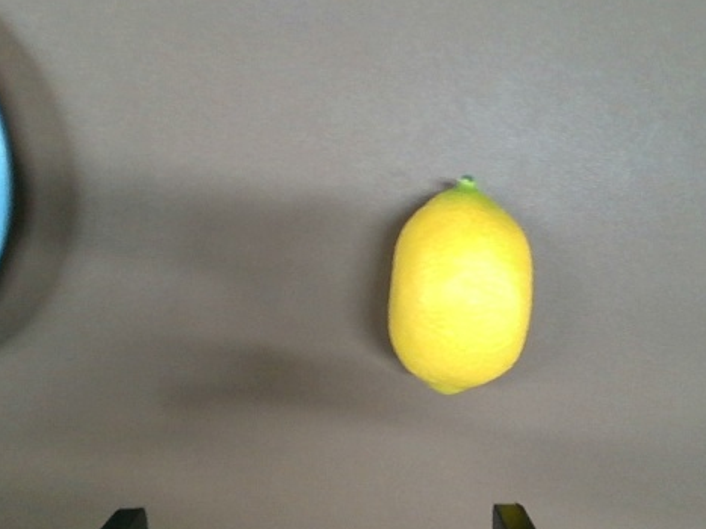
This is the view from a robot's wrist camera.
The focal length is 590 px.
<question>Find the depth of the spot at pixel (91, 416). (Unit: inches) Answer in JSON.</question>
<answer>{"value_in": 11.8}</answer>
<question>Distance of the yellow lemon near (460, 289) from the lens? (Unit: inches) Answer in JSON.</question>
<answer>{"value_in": 8.8}</answer>
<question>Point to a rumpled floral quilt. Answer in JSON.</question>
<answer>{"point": null}</answer>
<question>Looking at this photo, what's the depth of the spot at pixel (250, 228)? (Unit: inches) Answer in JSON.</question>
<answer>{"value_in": 11.1}</answer>
